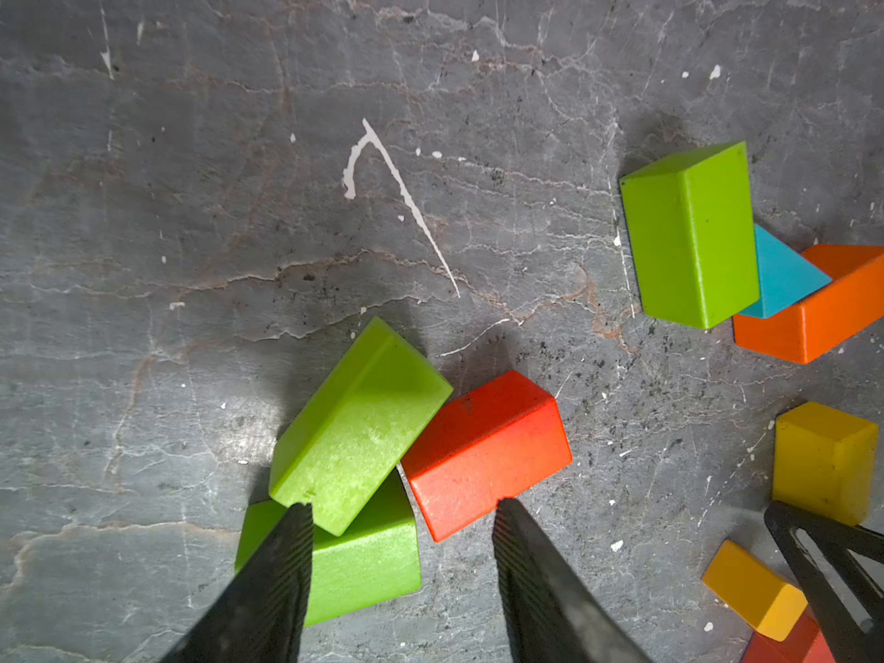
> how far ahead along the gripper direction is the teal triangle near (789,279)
The axial distance from the jaws to the teal triangle near (789,279) is 8.0 cm.
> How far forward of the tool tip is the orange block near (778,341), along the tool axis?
The orange block near (778,341) lies ahead of the gripper tips, along the gripper axis, by 8.7 cm.
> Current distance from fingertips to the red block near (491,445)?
The Euclidean distance from the gripper fingertips to the red block near (491,445) is 4.8 cm.
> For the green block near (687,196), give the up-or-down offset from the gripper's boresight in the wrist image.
The gripper's vertical error to the green block near (687,196), expressed in its own frame, is 6.5 cm up.
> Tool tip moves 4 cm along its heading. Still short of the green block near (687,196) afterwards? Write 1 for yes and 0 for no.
1
